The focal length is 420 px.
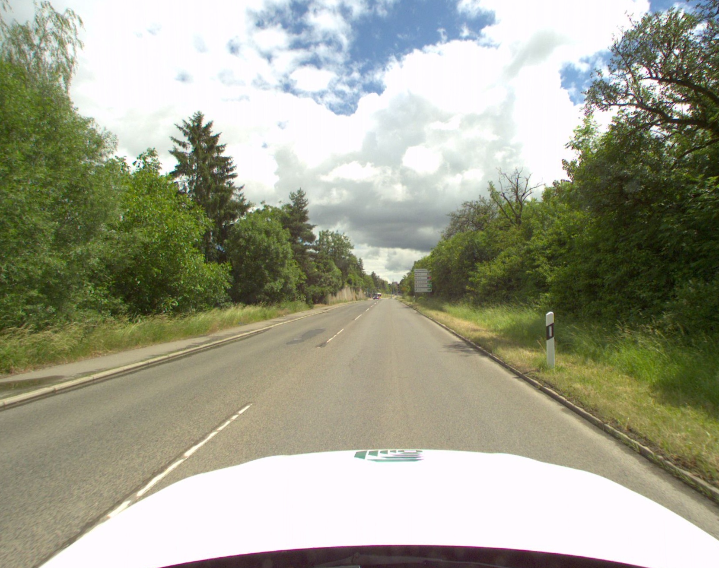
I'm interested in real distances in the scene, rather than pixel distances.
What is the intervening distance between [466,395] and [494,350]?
384 centimetres

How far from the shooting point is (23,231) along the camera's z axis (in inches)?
413

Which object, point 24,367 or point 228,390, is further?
point 24,367

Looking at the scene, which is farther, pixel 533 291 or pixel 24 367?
pixel 533 291

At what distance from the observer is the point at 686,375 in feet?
20.0

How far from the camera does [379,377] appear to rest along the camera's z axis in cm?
759

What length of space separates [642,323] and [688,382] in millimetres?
4639

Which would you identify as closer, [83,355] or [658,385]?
[658,385]

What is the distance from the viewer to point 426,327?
1791cm

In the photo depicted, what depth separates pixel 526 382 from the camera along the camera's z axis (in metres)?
6.98

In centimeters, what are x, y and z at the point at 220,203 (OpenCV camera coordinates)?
(-1045, -602, 3269)

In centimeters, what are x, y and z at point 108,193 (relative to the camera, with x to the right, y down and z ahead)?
(-710, -253, 1244)

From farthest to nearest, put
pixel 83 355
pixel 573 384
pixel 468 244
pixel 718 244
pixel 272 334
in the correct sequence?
1. pixel 468 244
2. pixel 272 334
3. pixel 83 355
4. pixel 718 244
5. pixel 573 384

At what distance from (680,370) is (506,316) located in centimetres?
1076

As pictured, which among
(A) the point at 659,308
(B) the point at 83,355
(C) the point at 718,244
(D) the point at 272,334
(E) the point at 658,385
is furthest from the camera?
(D) the point at 272,334

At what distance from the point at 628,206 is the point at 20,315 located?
16262mm

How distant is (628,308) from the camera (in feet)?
34.7

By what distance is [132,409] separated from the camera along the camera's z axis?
6.21 m

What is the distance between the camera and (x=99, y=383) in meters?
8.65

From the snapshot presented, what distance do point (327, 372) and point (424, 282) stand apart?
53.3 m

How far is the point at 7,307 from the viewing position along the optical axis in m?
10.3

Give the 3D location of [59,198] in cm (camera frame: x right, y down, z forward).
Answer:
(-897, -252, 1322)

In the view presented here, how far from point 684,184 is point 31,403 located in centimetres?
1546
